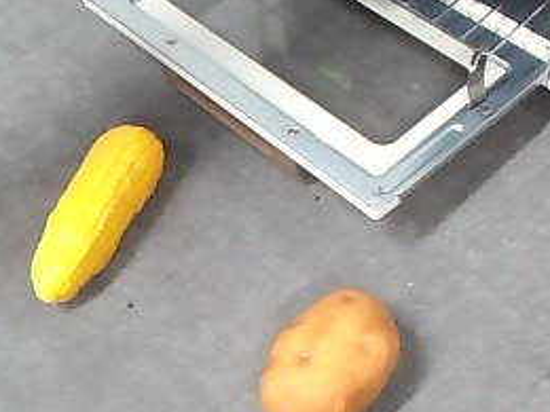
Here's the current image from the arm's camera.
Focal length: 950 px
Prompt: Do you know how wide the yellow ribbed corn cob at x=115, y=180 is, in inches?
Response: My estimate is 1.7 in.

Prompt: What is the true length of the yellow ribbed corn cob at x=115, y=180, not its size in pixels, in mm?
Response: Maybe 130 mm.

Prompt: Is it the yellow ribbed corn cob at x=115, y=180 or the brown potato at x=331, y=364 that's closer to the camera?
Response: The nearer one is the brown potato.

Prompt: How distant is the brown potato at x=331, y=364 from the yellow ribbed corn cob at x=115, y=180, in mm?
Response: About 196 mm apart.

